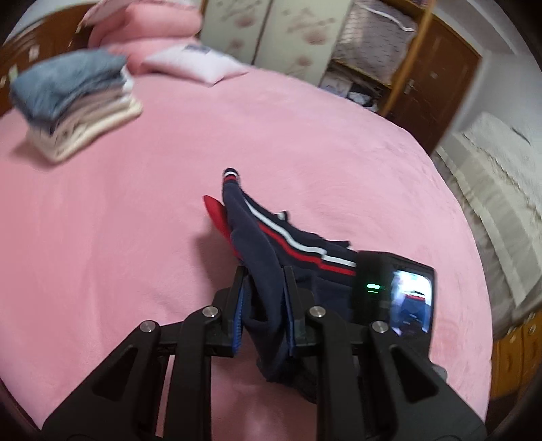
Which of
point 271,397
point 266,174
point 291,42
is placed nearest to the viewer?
point 271,397

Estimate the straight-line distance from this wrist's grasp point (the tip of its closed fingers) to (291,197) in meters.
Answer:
0.29

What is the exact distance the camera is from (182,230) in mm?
293

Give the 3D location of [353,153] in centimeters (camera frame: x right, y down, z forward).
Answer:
(29.3, -22.2, 63.1)

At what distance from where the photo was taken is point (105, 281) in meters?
0.20

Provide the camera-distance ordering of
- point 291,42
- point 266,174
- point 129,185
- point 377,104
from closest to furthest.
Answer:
point 129,185 → point 266,174 → point 291,42 → point 377,104

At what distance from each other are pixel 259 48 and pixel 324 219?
2403 mm

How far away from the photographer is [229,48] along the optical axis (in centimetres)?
180.7

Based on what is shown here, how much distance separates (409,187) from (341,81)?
94.11 inches

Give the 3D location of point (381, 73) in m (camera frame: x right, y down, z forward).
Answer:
(1.564, -1.963, 1.958)

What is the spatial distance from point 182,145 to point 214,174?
0.410 ft

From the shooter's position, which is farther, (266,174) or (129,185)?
(266,174)

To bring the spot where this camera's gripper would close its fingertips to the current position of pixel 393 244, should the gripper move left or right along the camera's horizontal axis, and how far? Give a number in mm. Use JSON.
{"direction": "right", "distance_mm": 292}

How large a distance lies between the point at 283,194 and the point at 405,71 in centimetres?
297.6

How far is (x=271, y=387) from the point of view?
0.18m

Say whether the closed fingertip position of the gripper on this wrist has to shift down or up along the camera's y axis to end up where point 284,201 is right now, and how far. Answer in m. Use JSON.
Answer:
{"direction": "up", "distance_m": 0.069}

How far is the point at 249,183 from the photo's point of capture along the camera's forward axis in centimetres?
39.7

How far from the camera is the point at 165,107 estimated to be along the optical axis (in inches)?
20.57

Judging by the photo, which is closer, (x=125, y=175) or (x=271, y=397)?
(x=271, y=397)

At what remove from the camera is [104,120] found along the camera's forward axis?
37.2 cm

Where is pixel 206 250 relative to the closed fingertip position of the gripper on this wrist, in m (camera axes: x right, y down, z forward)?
(-0.082, 0.009, 0.152)

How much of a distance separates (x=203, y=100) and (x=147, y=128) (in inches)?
10.52

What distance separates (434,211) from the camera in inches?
23.23

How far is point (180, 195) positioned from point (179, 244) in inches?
3.79

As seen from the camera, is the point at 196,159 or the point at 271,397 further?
the point at 196,159

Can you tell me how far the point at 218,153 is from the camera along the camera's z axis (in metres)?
0.43

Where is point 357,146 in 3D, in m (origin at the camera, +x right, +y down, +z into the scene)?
(0.339, -0.269, 0.684)
